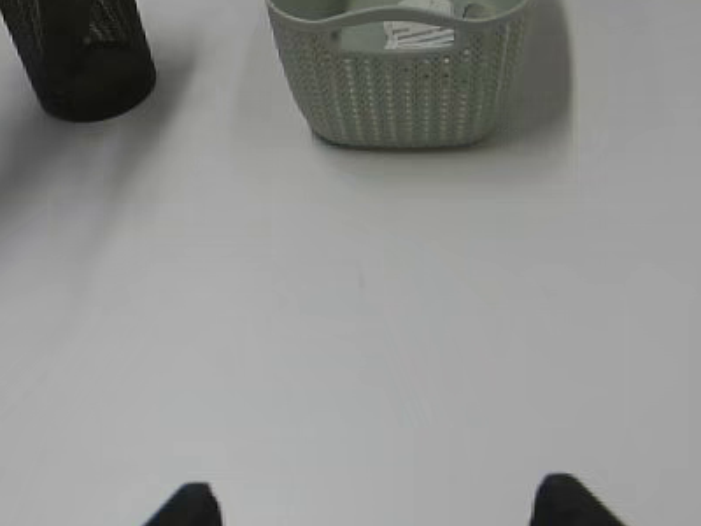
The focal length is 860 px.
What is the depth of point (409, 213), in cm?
48.9
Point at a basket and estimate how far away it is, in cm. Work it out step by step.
Pixel: (367, 92)
Opposite edges: (283, 63), (517, 63)
Apparent size = 517 - 283 = 234 px
True size ≈ 13.1 cm
Distance from the camera = focal length * true size / apparent size = 860 * 13.1 / 234 = 48.1 cm
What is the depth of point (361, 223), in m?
0.49
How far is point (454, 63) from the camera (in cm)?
46.4
